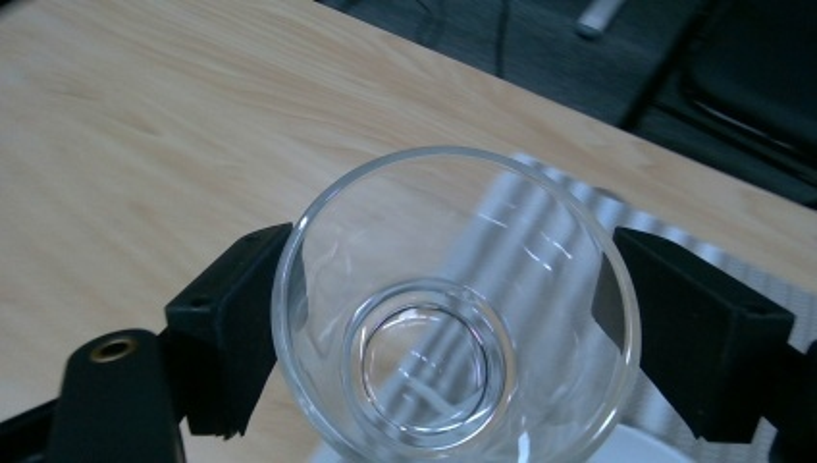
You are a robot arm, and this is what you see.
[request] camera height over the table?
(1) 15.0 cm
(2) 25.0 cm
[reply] 2
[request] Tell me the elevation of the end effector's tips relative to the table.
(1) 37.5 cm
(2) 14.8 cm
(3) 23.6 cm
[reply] 2
